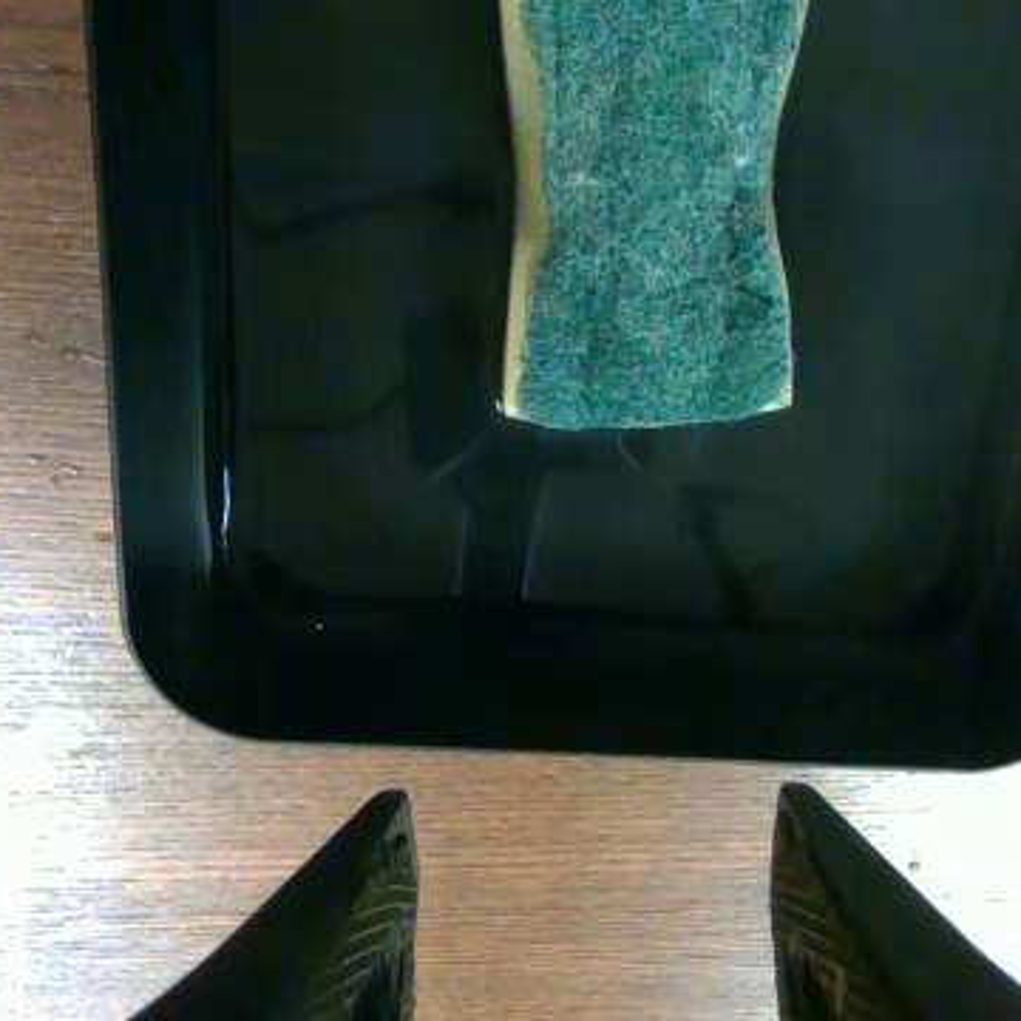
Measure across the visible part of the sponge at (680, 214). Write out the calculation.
Real span ≈ 4.6 cm
Opposite edges: (517, 214), (772, 214)
Span in pixels = 772 - 517 = 255 px
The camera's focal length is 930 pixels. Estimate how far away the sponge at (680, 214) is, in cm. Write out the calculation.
Distance from the camera = focal length * real span / span in pixels = 930 * 4.6 / 255 = 16.8 cm
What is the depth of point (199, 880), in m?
0.23
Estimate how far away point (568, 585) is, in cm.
21.0
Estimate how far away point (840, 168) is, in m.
0.18
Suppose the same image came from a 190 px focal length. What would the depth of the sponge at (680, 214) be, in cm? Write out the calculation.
Distance from the camera = focal length * real span / span in pixels = 190 * 4.6 / 255 = 3.4 cm
